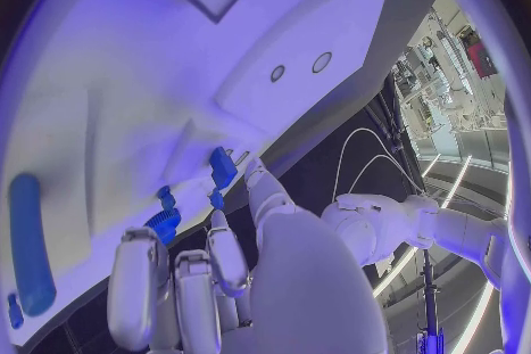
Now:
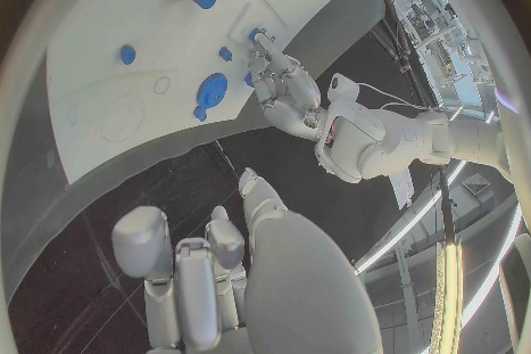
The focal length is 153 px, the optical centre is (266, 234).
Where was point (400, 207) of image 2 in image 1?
[380, 275]
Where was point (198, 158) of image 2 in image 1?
hidden
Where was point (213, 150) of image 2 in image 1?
hidden
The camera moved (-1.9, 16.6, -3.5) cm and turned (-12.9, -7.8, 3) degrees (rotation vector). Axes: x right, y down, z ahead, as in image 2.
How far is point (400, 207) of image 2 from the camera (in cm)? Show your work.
In image 1: (380, 275)
Lens distortion: too large to triangulate
Depth ~ 94.1 cm
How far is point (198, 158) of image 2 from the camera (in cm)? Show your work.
In image 1: hidden, so can't triangulate
Depth ~ 77.3 cm
